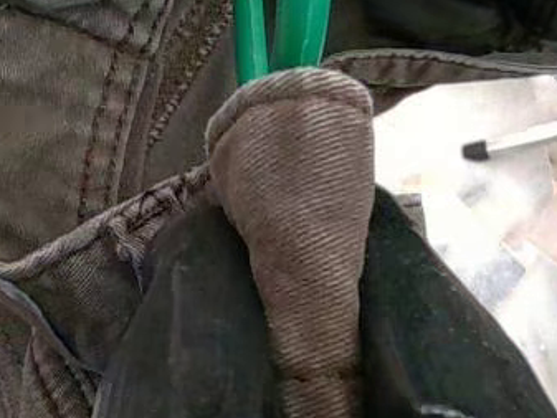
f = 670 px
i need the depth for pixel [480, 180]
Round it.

101 cm from the camera.

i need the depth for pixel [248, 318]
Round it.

6 cm from the camera.

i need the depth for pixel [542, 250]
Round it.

101 cm from the camera.

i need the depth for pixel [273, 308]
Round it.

6 cm from the camera.

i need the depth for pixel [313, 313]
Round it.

6 cm from the camera.

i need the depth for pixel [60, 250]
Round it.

8 cm from the camera.

